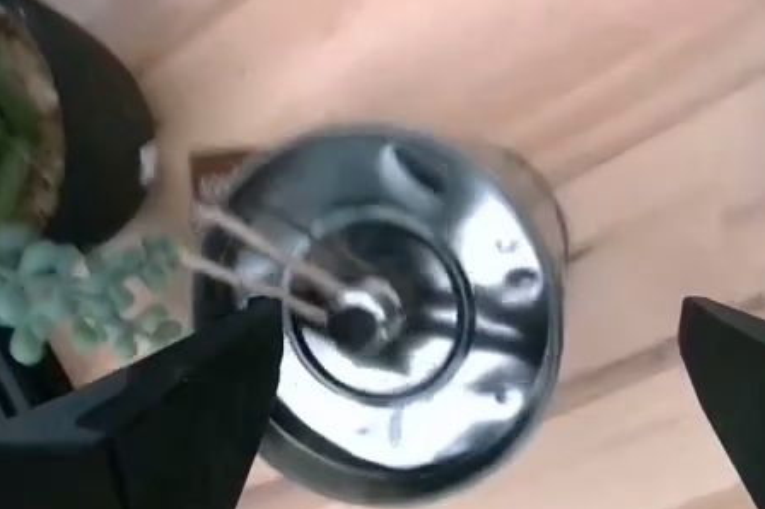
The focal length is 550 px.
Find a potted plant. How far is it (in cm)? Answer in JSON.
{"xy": [21, 130], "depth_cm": 14.1}
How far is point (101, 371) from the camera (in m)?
0.228
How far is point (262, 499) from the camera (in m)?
0.218
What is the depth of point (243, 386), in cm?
8.7
